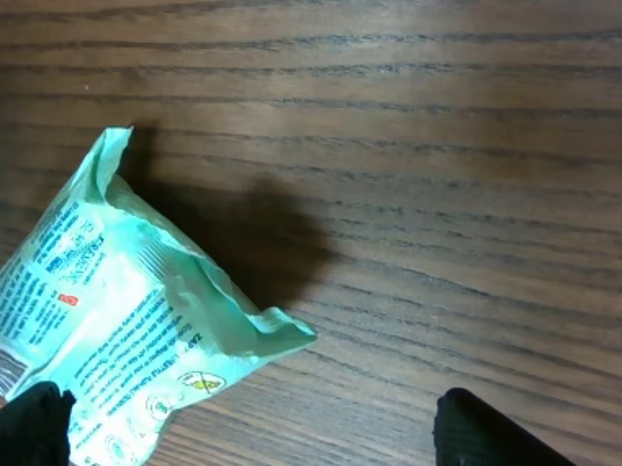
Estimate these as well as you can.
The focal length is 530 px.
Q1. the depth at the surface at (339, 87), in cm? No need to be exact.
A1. 13 cm.

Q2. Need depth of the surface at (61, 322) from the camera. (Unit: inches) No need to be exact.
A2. 6 in.

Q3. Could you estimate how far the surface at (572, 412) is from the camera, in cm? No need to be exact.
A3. 15 cm.

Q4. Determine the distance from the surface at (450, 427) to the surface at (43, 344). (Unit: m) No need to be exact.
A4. 0.13 m.

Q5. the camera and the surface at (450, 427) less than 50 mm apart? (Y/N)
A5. N.

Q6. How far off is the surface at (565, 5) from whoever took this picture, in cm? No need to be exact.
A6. 11 cm.

